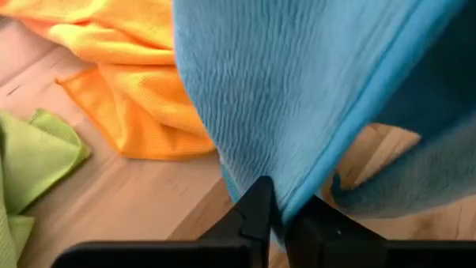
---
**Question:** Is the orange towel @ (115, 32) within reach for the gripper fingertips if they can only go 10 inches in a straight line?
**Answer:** yes

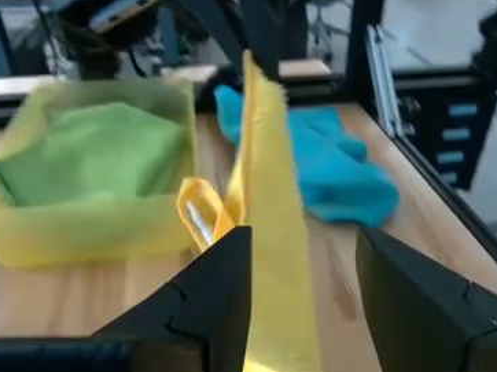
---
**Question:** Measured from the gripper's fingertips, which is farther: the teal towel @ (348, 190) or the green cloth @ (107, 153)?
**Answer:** the green cloth

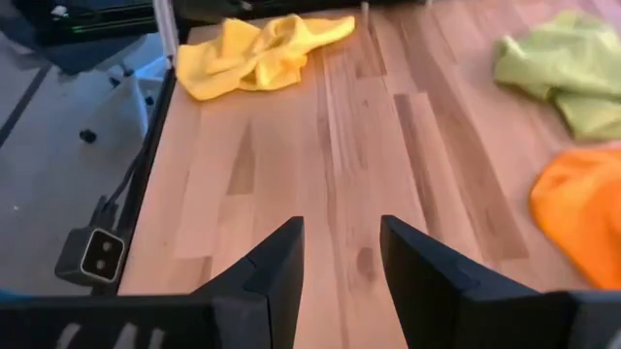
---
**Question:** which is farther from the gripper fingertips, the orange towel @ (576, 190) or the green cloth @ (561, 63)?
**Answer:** the green cloth

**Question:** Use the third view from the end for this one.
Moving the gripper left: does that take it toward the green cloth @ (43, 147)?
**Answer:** yes

